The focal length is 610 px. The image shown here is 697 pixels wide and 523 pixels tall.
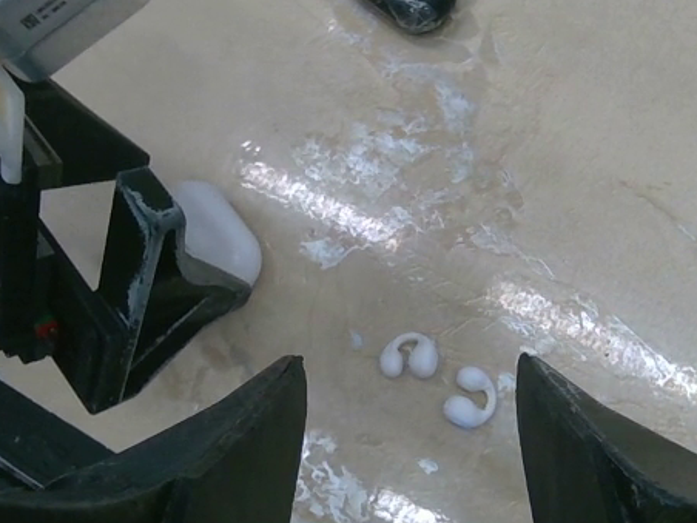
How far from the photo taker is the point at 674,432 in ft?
0.836

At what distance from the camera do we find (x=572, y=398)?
0.344 ft

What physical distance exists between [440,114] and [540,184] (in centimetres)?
6.4

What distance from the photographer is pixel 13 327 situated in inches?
8.43

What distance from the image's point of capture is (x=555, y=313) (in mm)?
280

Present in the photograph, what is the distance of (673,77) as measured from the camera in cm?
29.1

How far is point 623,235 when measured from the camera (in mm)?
280

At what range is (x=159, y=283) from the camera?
0.207 m

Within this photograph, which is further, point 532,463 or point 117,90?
point 117,90

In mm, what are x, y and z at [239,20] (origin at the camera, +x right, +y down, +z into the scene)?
(-60, -135, 358)

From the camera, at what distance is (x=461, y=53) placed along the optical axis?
321 mm

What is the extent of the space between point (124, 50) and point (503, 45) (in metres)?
0.218

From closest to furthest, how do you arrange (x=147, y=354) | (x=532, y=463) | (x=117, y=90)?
(x=532, y=463) < (x=147, y=354) < (x=117, y=90)

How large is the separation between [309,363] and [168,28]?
212 mm

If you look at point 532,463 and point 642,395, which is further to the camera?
point 642,395

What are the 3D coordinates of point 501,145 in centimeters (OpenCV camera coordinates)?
(7.8, -5.8, 30.5)

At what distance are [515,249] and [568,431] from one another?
20.7 centimetres

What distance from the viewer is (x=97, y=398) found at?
223 mm

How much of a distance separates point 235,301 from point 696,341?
8.32 inches

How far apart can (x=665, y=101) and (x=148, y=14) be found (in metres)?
0.292

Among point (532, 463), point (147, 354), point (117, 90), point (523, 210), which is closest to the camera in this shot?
point (532, 463)

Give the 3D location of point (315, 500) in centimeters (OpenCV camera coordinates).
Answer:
(-1.6, 11.5, 28.8)

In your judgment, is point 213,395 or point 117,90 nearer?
point 213,395
